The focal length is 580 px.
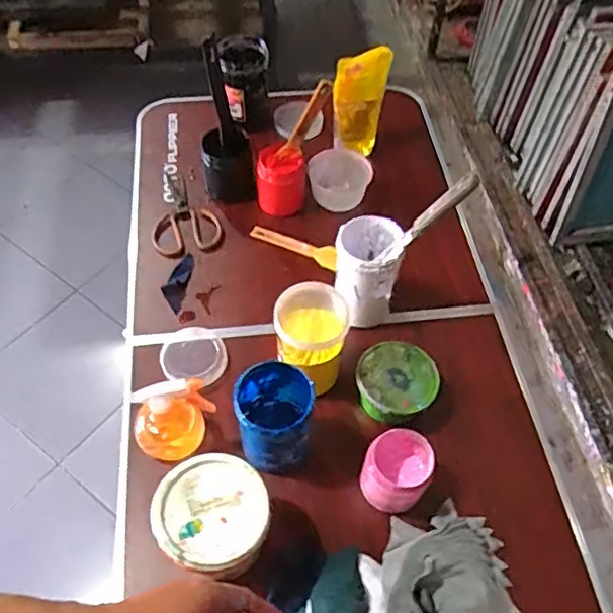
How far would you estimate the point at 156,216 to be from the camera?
1.053m

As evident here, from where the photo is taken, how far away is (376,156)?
1158 mm

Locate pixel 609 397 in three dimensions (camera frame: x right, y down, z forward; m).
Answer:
(0.800, 0.241, 1.508)

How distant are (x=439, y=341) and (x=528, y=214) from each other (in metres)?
1.106

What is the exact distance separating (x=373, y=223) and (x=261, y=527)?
458mm

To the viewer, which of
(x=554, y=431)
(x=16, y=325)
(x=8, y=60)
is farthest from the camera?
(x=8, y=60)

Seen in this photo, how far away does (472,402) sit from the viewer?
850mm

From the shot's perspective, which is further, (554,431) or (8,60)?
(8,60)

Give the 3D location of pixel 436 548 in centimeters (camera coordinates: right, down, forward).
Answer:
(15.2, 28.4, 65.6)

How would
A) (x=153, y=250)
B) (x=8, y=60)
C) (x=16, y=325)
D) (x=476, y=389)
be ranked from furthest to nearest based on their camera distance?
(x=8, y=60) → (x=16, y=325) → (x=153, y=250) → (x=476, y=389)

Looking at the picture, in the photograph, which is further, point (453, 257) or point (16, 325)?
point (16, 325)

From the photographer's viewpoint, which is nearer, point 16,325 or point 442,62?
point 16,325

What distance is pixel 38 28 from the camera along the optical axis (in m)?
2.056

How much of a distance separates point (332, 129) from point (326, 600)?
2.809ft

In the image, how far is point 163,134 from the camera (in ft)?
3.796

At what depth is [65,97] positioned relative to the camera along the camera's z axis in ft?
7.110

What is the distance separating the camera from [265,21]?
2243 millimetres

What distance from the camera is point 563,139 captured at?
1649mm

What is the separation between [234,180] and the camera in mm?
1046

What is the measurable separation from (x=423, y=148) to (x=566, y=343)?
792 millimetres

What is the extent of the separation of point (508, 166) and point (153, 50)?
4.274 ft

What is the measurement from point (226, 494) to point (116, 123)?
73.33 inches

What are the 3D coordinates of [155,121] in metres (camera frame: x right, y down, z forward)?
(-0.300, -0.364, 1.174)
